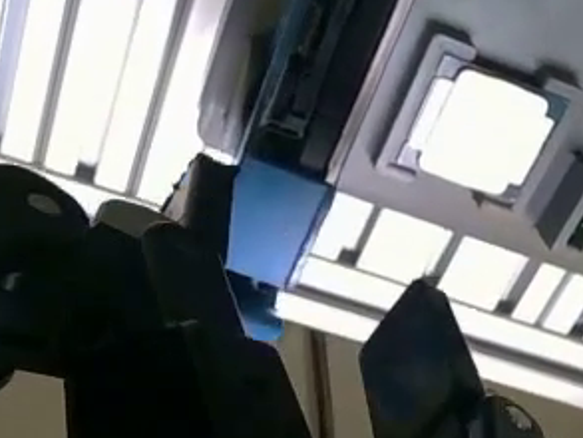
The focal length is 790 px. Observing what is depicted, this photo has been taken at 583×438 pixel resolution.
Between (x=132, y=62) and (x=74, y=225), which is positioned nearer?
(x=74, y=225)

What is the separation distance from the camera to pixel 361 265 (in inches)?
14.23

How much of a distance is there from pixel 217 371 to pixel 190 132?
0.252 meters

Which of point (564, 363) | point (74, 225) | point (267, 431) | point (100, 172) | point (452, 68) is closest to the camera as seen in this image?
point (267, 431)

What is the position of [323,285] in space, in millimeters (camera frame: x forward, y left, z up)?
(366, -15, -31)

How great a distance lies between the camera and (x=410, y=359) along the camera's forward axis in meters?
0.140

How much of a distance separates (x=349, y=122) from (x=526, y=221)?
0.652 ft

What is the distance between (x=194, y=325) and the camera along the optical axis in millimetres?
94

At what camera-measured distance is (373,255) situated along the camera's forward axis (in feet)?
1.176

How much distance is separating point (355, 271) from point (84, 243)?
258 millimetres

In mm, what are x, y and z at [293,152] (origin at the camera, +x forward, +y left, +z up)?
(165, 0, 13)

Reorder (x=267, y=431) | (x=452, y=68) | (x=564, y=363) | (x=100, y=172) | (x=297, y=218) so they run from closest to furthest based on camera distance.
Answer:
(x=267, y=431)
(x=297, y=218)
(x=452, y=68)
(x=100, y=172)
(x=564, y=363)

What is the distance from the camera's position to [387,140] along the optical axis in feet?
1.027

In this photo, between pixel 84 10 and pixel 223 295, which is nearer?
pixel 223 295

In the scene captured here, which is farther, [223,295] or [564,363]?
[564,363]

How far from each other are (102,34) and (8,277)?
234mm

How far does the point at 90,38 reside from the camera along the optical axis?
0.315 metres

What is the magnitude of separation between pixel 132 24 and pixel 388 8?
0.181 metres

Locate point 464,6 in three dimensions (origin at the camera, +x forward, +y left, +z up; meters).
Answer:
(0.299, -0.064, 0.078)

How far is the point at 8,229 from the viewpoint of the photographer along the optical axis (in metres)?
0.099

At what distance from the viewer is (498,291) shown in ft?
1.200

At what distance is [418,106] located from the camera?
0.310 metres
